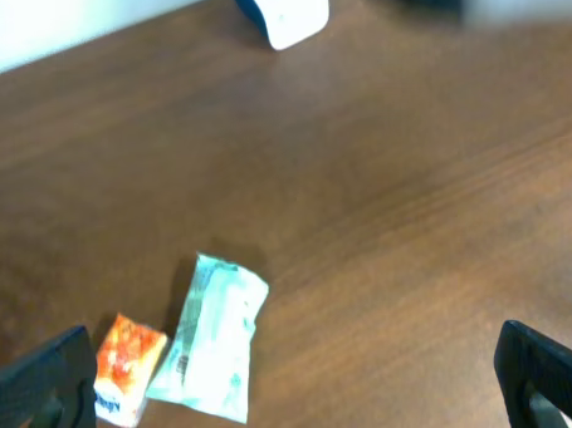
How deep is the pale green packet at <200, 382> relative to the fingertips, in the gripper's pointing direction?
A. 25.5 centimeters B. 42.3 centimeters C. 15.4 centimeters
C
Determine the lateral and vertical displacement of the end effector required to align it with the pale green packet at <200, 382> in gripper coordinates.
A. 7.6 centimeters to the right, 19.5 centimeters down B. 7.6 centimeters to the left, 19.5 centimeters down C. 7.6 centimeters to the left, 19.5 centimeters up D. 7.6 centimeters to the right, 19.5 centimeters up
B
